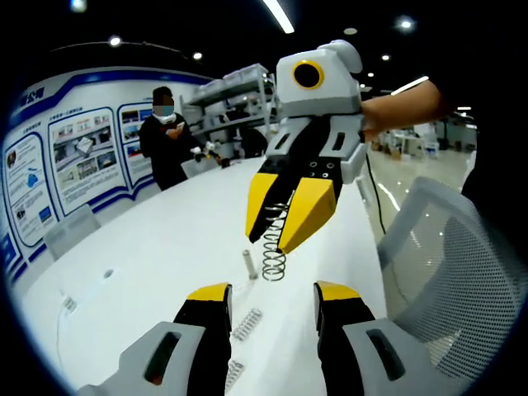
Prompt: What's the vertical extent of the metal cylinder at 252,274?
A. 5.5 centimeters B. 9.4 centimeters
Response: A. 5.5 centimeters

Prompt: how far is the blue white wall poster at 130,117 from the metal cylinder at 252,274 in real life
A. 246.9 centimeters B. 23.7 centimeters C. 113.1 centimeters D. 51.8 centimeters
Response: A. 246.9 centimeters

